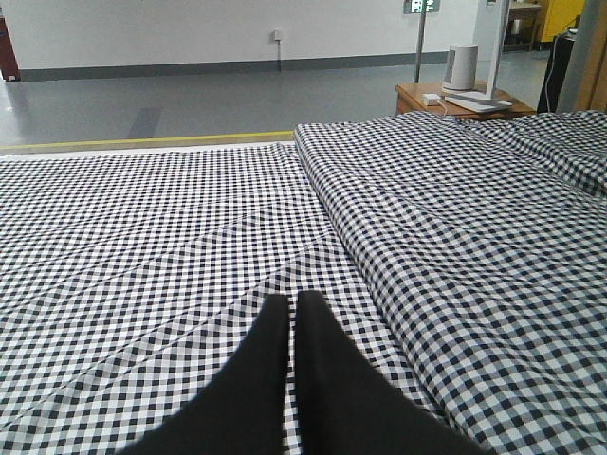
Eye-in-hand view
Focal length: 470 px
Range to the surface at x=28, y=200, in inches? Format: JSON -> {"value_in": 46.4}
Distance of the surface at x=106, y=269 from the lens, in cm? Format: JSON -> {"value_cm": 90.4}
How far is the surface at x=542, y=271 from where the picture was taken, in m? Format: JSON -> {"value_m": 0.714}
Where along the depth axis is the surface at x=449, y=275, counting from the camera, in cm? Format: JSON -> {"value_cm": 72.3}
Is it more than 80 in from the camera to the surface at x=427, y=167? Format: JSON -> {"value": false}
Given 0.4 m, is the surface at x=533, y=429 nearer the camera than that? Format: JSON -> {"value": false}
